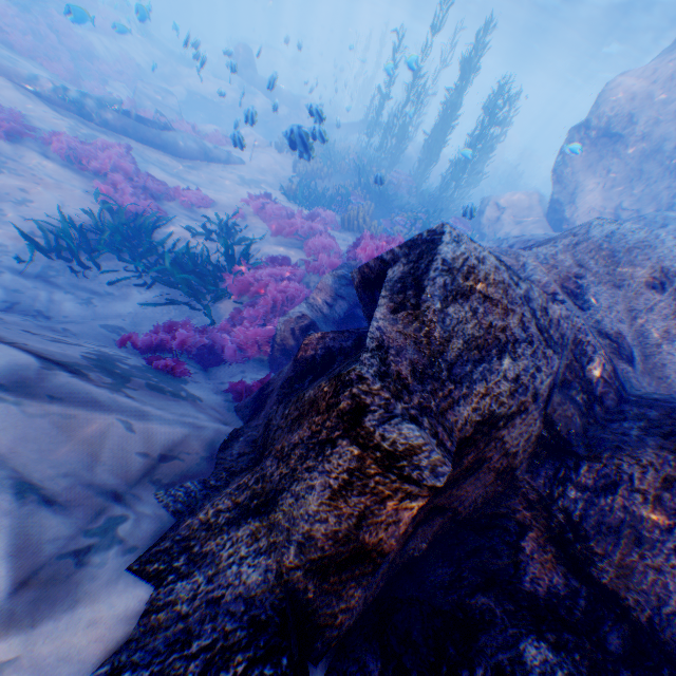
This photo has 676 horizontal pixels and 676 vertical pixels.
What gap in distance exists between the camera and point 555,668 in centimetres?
167

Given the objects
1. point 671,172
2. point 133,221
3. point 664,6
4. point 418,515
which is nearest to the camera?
point 418,515

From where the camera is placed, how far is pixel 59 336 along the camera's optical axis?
412 cm

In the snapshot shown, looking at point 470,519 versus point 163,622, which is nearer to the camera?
point 163,622

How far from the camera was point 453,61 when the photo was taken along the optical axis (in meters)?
68.6

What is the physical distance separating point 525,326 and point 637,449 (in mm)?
1040

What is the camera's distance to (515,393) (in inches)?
86.9

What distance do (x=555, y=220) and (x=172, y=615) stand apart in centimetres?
1540

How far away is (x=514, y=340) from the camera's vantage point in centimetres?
234

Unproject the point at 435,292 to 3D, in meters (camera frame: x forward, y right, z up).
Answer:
(2.25, 0.65, 0.31)

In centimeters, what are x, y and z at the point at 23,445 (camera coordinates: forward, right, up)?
(178, -166, -57)

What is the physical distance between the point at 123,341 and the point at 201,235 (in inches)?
188

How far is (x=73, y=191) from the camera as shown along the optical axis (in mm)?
8344

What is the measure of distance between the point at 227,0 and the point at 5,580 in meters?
75.8

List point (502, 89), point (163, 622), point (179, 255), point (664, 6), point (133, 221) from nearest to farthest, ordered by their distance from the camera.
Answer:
1. point (163, 622)
2. point (179, 255)
3. point (133, 221)
4. point (502, 89)
5. point (664, 6)

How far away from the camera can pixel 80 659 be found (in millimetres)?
1364

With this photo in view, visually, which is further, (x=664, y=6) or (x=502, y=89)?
(x=664, y=6)

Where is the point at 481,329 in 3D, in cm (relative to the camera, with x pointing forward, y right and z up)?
(227, 96, 6)

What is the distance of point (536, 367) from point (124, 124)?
14.9 m

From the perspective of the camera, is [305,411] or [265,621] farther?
[305,411]

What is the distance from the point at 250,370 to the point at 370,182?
12507 mm

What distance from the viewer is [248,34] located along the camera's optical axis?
173 ft

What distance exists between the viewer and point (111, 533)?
1811 millimetres
